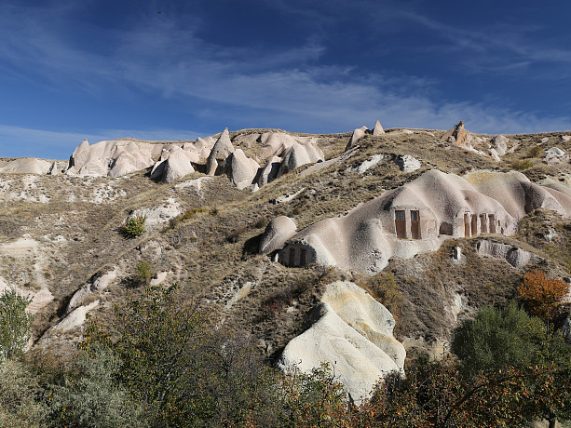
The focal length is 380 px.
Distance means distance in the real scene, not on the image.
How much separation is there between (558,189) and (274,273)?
1228 inches

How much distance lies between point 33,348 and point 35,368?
7.32 metres

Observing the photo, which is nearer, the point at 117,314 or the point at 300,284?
the point at 117,314

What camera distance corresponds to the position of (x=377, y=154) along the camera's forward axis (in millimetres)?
43704

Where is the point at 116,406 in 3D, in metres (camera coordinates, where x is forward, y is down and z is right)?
(12.62, 6.18, -5.38)

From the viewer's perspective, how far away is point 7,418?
12.1 metres

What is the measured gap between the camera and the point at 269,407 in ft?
40.9

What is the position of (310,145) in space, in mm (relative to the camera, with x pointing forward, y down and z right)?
(58771, -10651, 3996)

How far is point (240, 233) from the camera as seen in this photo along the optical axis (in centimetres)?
3671

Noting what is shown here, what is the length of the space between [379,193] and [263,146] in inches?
1618

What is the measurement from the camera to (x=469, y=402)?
10821 millimetres

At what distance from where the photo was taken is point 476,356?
18.3 metres

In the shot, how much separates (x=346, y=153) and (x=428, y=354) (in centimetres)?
3278

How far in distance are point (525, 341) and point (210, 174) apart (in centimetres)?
4704

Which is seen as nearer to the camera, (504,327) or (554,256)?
(504,327)

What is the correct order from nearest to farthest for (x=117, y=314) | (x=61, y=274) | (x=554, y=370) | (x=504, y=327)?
1. (x=554, y=370)
2. (x=117, y=314)
3. (x=504, y=327)
4. (x=61, y=274)

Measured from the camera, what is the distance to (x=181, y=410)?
530 inches

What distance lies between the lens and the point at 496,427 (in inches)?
394

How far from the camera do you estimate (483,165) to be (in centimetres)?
4248

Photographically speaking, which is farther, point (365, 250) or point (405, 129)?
point (405, 129)

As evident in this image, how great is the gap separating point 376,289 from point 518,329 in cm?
904

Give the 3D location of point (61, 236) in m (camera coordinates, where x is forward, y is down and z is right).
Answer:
(41.10, 2.36, -23.01)

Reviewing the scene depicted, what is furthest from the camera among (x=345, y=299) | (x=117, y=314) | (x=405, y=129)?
(x=405, y=129)
